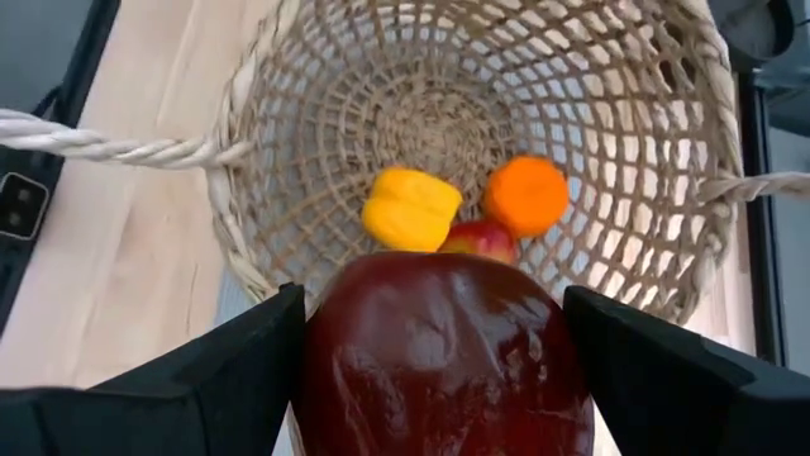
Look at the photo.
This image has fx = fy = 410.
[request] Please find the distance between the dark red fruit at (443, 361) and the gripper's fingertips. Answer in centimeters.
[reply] 2.7 cm
